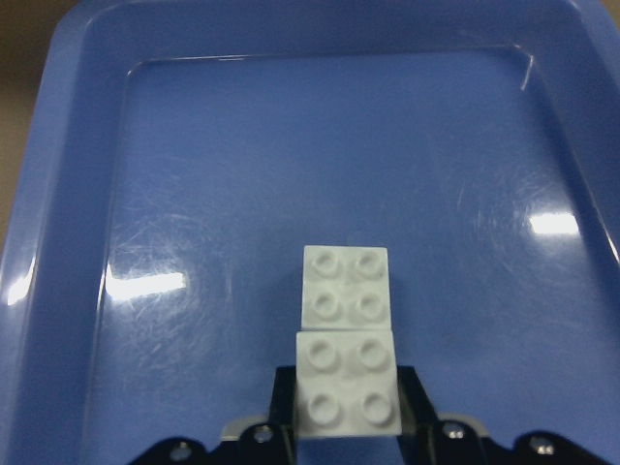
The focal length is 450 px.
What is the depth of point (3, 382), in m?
0.14
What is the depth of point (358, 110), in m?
0.23
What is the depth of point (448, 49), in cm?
24.5
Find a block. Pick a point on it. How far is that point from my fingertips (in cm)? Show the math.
Where the fingertips would meet: pixel (346, 398), depth ≈ 16.0 cm
Block: pixel (347, 391), depth ≈ 13.9 cm
Forward = object depth − fingertip depth = 13.9 − 16.0 = -2.1 cm
Right of the fingertips ≈ -0.1 cm
Down from the fingertips ≈ -1.0 cm
Total distance = √(forward² + right² + down²) = √((-2.1)² + (-0.1)² + (-1.0)²) = 2.3 cm
